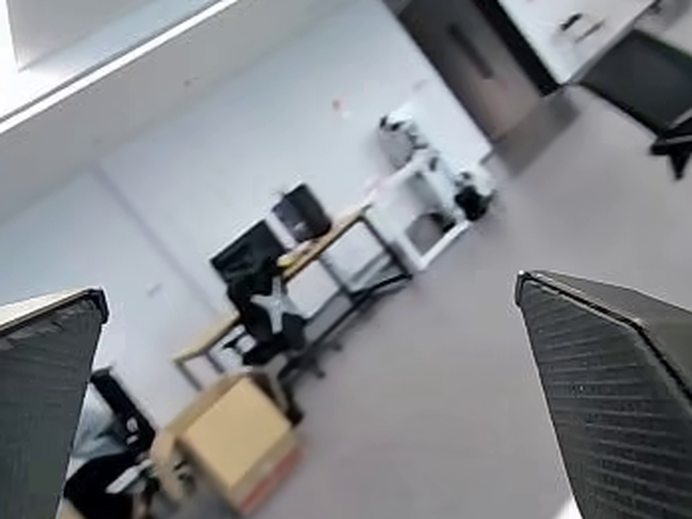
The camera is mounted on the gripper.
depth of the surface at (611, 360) About 7.8 cm.
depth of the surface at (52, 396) About 8.0 cm.
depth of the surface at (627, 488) About 7.5 cm.
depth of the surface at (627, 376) About 7.5 cm.
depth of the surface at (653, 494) About 7.0 cm.
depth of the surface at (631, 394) About 7.4 cm.
